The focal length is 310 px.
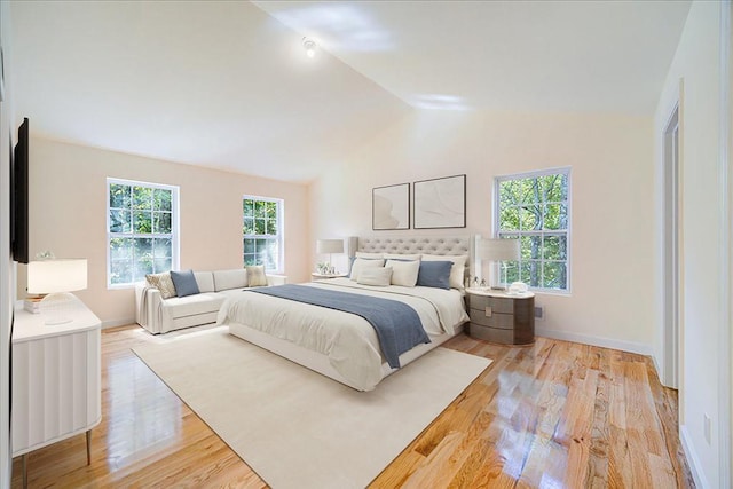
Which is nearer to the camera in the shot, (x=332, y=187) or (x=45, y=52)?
(x=45, y=52)

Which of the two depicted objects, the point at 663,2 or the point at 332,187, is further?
the point at 332,187

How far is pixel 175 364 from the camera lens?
3004 millimetres

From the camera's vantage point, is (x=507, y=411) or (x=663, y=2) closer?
(x=663, y=2)

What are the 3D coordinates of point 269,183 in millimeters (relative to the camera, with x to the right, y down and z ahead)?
(-1911, -1199, 6078)

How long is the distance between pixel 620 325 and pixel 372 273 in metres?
2.85

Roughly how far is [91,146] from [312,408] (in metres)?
4.48

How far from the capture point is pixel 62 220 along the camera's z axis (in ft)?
12.8

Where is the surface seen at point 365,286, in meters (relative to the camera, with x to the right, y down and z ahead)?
(-0.01, 0.56, 4.09)

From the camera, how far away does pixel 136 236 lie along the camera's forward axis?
460cm

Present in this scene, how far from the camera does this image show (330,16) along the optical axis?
8.27ft

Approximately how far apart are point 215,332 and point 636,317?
4902 mm

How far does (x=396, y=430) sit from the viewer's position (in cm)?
196

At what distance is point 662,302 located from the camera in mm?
2705

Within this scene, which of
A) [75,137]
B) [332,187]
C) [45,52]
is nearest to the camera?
[45,52]

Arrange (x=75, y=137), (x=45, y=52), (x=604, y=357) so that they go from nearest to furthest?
(x=45, y=52) < (x=604, y=357) < (x=75, y=137)

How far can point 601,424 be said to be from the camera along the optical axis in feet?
6.68

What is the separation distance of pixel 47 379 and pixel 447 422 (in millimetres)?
2286

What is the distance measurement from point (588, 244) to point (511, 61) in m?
2.28

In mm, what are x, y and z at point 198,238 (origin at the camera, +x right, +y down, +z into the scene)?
(-2779, -95, 5098)

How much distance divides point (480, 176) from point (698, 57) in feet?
8.94

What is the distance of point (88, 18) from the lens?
2396mm

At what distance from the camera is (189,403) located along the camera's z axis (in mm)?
2307
